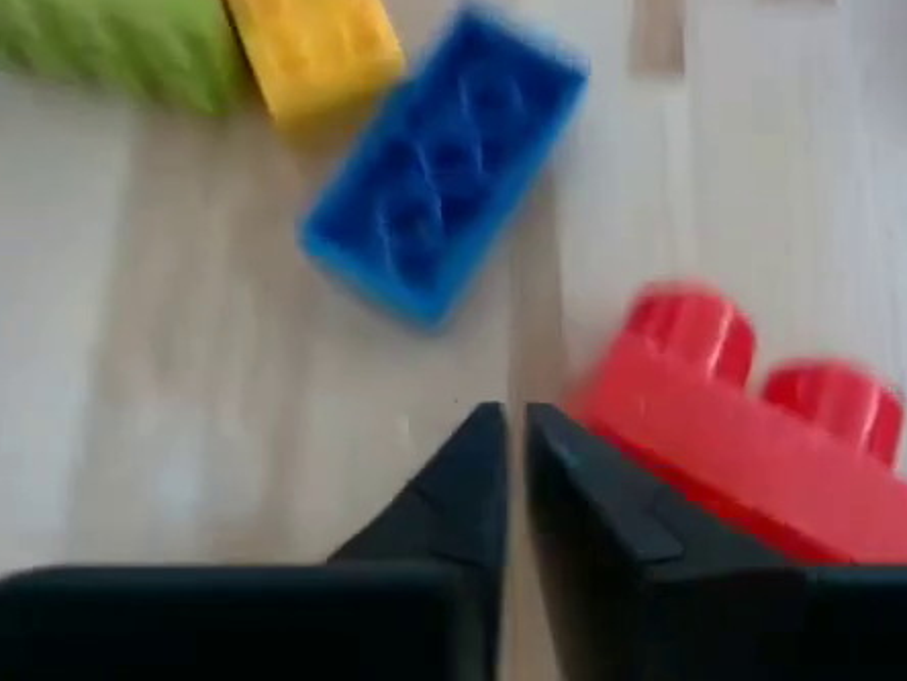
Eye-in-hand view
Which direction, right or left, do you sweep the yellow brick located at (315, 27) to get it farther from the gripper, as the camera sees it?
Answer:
left
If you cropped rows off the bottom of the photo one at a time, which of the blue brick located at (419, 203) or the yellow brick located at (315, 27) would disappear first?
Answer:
the blue brick
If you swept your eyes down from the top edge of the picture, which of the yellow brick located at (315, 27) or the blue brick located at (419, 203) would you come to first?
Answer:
the yellow brick
